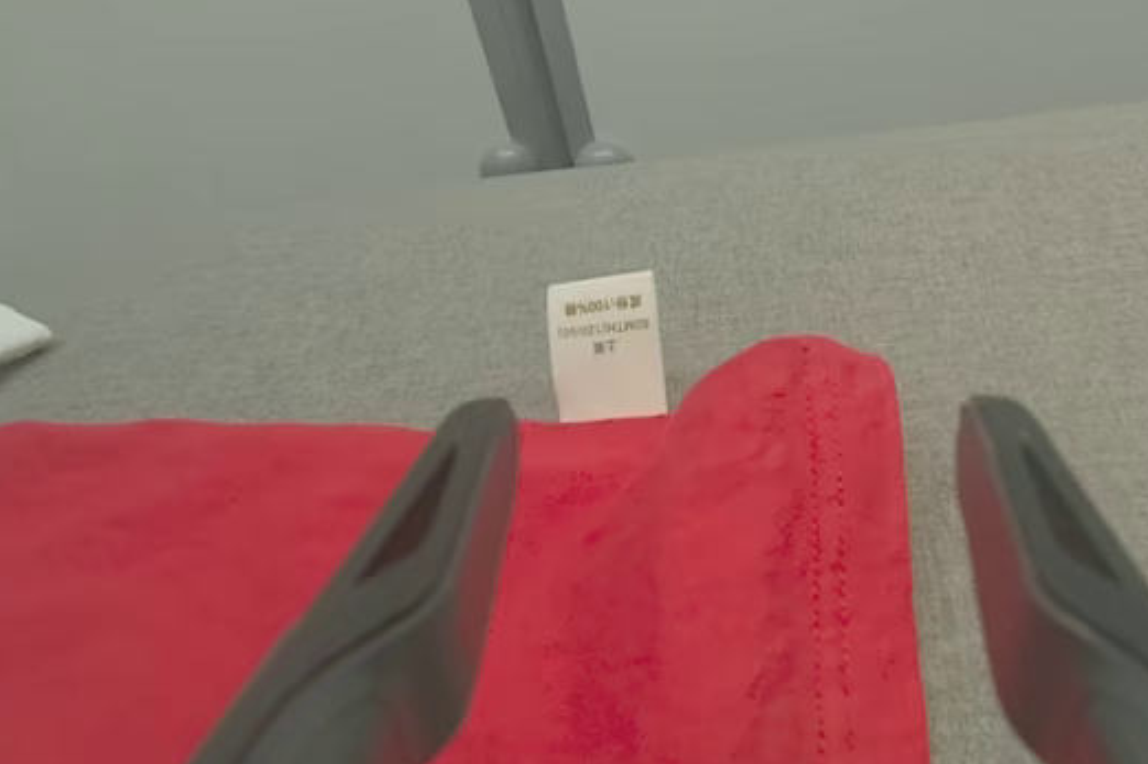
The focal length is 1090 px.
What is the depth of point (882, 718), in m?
0.169
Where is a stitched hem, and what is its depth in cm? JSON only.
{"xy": [829, 685], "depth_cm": 17.2}
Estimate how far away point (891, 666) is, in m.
0.175
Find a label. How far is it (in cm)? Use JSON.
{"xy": [602, 342], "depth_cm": 23.8}
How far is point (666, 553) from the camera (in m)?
0.190
